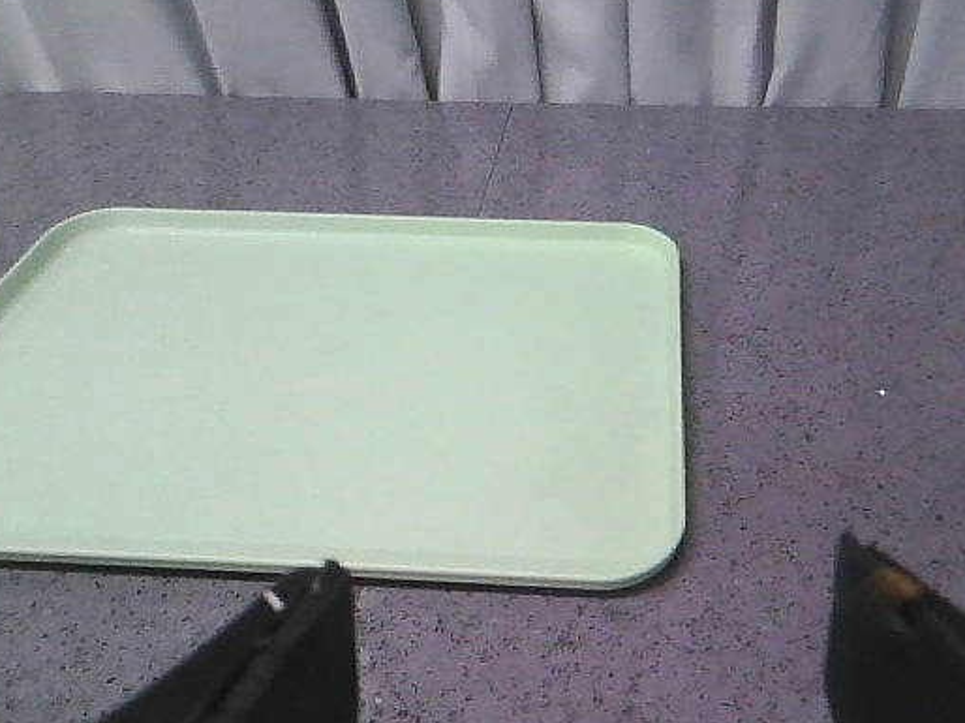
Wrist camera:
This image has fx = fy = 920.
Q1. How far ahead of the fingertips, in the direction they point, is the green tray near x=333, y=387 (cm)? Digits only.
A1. 32.5

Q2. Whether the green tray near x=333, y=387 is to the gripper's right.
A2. no

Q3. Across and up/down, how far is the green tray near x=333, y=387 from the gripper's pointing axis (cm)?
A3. 12.1 left / 9.5 down

